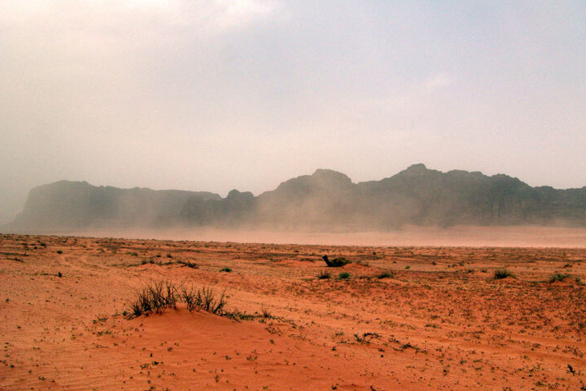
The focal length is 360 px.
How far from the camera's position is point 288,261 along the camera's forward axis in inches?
1501

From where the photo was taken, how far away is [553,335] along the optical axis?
11729mm

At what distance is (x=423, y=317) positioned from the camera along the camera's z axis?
14087mm

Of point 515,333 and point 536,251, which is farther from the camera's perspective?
point 536,251

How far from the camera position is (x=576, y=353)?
9.91m

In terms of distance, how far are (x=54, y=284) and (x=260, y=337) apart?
44.8 ft

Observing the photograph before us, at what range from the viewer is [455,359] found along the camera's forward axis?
353 inches

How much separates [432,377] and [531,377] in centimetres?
241

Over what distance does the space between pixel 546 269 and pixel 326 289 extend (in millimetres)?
26564

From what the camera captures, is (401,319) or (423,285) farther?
(423,285)

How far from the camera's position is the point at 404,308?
15651 mm

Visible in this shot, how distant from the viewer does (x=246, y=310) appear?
45.2ft

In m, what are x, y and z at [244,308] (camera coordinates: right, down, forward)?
(-1.96, 4.53, 14.33)

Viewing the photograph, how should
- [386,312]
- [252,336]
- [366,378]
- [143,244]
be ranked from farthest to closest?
[143,244]
[386,312]
[252,336]
[366,378]

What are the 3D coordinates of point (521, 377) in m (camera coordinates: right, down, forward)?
(5.01, 4.00, 7.96)

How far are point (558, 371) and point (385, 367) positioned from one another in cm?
420

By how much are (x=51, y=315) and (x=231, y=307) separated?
6079mm

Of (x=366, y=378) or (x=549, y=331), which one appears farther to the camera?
(x=549, y=331)

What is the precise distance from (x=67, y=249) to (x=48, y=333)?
129 feet

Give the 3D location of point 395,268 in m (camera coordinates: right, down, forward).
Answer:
(10.37, 7.44, 36.78)

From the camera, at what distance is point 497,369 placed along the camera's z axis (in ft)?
27.6

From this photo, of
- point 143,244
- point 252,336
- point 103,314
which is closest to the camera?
point 252,336

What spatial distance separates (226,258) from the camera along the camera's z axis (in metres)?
43.9
